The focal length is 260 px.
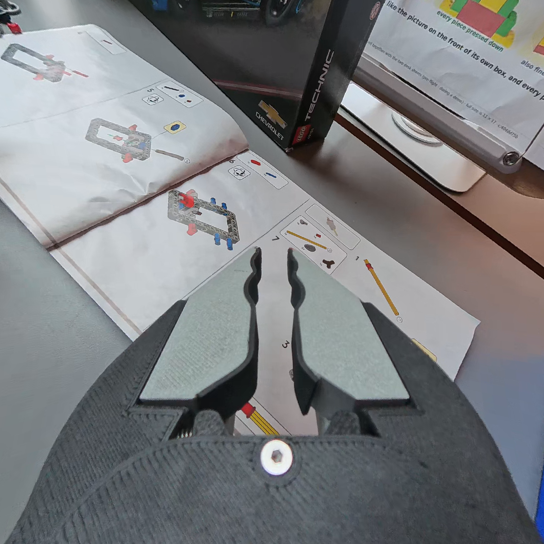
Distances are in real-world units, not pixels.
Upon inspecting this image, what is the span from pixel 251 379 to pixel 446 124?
0.294 m

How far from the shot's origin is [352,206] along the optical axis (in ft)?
0.881

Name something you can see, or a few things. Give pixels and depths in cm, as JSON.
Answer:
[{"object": "monitor stand", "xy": [421, 141], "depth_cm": 36.1}, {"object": "printed sheet", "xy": [489, 46], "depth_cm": 23.3}]

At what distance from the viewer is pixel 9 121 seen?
0.728 feet

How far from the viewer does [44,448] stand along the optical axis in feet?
0.427

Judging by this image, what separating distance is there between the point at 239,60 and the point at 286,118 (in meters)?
0.082

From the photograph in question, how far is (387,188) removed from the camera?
0.297 metres

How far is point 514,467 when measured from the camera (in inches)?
6.86

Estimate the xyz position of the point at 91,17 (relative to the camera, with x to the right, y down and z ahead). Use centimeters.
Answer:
(-21.9, -31.0, 33.0)

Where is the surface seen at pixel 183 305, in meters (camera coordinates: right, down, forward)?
(-0.031, 0.012, 0.094)

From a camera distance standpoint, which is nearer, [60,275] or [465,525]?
[465,525]

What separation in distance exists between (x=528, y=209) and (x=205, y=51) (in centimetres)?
44.8

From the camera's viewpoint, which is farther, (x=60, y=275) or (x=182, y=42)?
(x=182, y=42)

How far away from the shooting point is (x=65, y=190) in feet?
0.632

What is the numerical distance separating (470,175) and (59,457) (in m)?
0.452

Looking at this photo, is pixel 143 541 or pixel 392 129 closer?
pixel 143 541

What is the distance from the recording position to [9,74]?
0.819 ft

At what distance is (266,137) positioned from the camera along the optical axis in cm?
29.3
